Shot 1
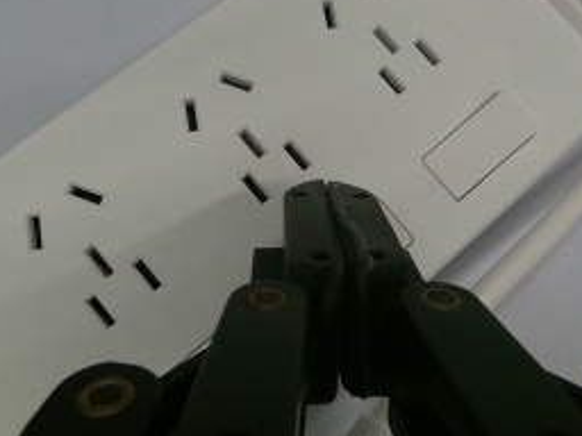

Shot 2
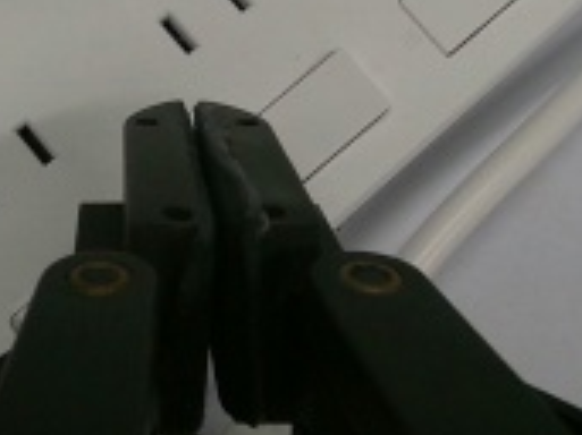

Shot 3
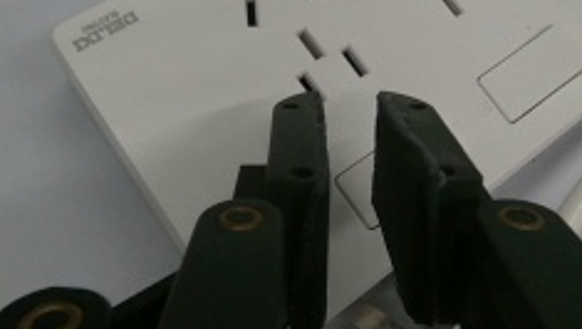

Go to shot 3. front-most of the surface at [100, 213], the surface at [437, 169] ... the surface at [437, 169]
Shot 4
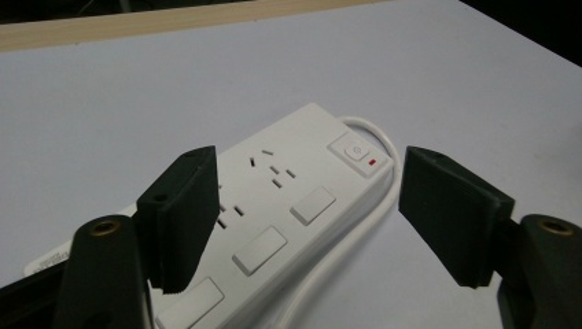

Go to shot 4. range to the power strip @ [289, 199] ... 7.4 inches
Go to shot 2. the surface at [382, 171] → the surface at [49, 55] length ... 2.4 inches
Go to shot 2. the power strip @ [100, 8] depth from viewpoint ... 4.8 inches
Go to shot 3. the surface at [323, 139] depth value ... 3.5 inches
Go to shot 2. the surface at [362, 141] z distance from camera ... 5.3 inches
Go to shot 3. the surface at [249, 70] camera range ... 4.8 inches
